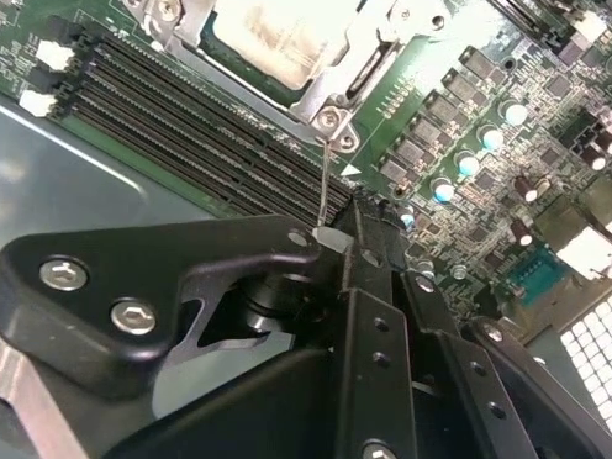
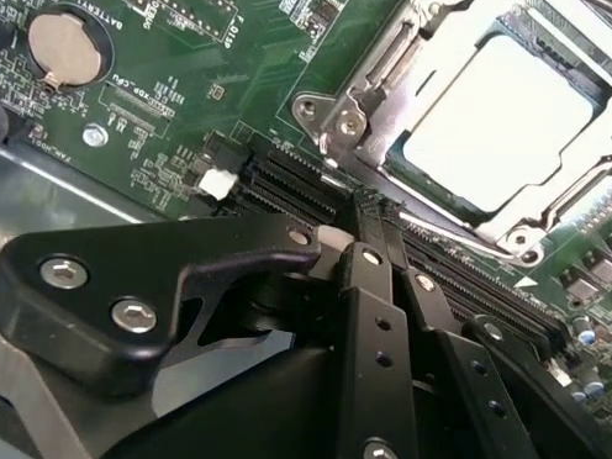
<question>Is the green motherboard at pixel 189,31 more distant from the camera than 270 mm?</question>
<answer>no</answer>
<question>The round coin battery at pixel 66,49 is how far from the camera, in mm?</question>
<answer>142 mm</answer>
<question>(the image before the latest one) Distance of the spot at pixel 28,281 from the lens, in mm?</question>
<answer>68 mm</answer>
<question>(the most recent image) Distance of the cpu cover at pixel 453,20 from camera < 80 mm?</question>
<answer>no</answer>
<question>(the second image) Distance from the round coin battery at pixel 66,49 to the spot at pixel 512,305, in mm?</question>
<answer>170 mm</answer>
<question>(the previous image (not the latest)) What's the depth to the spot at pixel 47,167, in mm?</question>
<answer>206 mm</answer>
